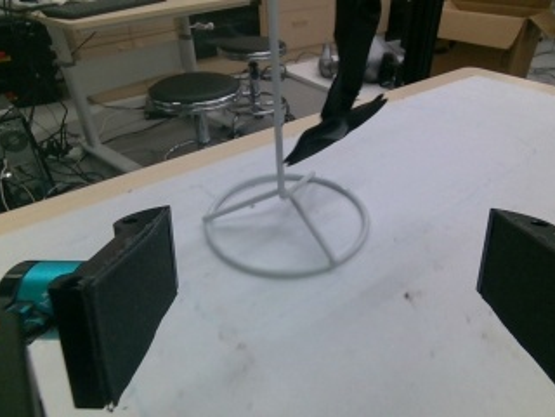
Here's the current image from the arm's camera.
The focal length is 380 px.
depth reading for the spot at 255,148	43.2 cm
depth excess of the spot at 387,138 over the spot at 467,289	19.1 cm
the spot at 295,51 depth (from camera)	290.1 cm
the spot at 535,249 distance from viewpoint	7.8 cm
depth reading for the spot at 45,344	23.2 cm
the spot at 444,254 z distance from camera	28.3 cm
